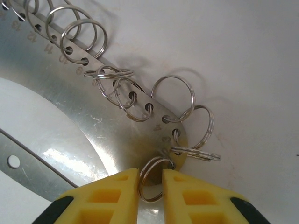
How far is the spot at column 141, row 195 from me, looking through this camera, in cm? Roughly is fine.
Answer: Roughly 9 cm.
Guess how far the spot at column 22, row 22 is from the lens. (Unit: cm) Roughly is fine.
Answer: Roughly 10 cm.
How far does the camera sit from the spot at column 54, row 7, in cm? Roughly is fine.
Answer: Roughly 9 cm.
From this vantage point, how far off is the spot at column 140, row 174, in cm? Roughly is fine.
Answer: Roughly 9 cm.
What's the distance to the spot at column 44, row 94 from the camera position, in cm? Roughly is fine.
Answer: Roughly 10 cm.
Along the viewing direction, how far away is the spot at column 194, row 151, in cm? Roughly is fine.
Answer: Roughly 9 cm.
